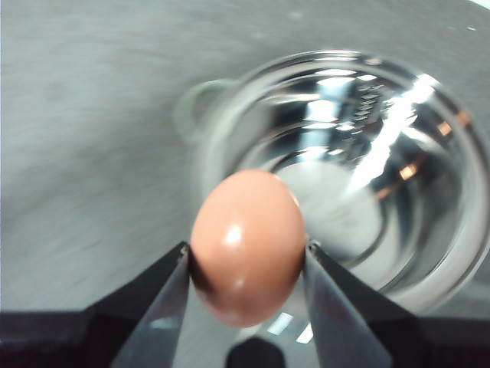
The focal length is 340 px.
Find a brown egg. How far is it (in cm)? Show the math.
Pixel: (249, 237)
Opposite edges: (248, 170), (248, 325)
Span in the image = 325 - 170 = 155 px
Physical span: about 5.4 cm
Distance = focal length * physical span / span in the image = 340 * 5.4 / 155 = 11.8 cm
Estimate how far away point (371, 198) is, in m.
0.366
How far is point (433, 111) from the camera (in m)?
0.290
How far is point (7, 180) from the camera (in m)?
0.427
